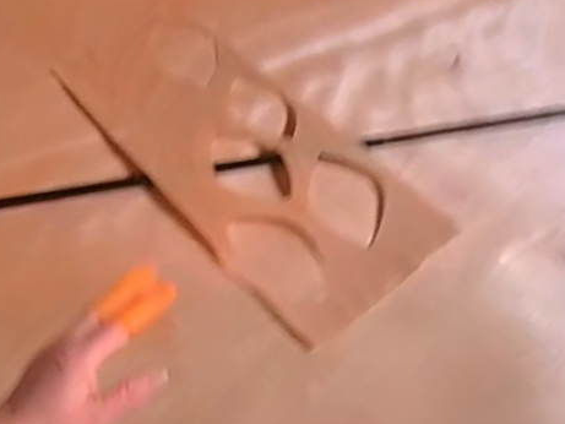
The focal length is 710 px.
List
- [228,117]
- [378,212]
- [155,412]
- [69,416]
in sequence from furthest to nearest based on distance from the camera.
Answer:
[228,117] > [378,212] > [155,412] > [69,416]

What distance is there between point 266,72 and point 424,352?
0.478 m

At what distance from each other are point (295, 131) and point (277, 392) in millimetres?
351

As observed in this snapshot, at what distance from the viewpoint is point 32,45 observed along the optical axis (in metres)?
1.106

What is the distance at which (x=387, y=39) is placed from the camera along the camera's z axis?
1.074 metres

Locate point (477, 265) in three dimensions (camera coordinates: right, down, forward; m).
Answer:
(0.220, 0.059, 0.823)

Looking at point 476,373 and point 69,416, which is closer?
point 69,416

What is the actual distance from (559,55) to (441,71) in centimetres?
17.3

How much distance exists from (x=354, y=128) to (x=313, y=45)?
18.8cm

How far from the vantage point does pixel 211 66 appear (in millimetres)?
1047

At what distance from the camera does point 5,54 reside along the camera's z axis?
1084 millimetres

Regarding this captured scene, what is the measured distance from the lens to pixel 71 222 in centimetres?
87.9

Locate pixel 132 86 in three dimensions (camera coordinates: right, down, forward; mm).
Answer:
(-220, -185, 1030)

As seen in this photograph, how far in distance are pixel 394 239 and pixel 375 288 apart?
69 millimetres

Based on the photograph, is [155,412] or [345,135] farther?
[345,135]

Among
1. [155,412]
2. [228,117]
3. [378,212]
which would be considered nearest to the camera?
[155,412]

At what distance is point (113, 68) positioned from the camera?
3.494 ft

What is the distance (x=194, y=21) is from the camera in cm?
110.9

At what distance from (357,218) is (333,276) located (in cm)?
8.5

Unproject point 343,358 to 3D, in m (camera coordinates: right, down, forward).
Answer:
(0.064, 0.153, 0.766)

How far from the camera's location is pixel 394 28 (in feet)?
3.563

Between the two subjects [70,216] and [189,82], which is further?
[189,82]

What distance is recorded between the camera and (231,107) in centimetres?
99.0
